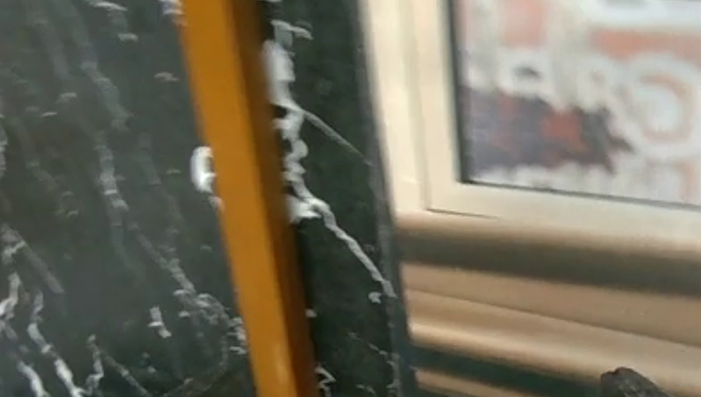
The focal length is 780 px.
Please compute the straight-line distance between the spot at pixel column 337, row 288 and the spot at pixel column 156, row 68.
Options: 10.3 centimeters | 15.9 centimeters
10.3 centimeters
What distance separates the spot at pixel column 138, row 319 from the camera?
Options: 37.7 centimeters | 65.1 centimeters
37.7 centimeters
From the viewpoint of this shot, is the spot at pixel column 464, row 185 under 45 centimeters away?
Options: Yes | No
Yes
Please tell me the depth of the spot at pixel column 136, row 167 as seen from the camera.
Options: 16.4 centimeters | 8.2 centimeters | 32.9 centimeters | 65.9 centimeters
32.9 centimeters
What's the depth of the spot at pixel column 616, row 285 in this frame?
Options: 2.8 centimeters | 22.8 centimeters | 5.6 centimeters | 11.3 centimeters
22.8 centimeters
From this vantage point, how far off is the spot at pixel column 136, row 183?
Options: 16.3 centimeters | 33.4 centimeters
33.4 centimeters
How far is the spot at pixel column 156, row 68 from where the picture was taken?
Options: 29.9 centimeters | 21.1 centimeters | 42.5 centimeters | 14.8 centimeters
29.9 centimeters
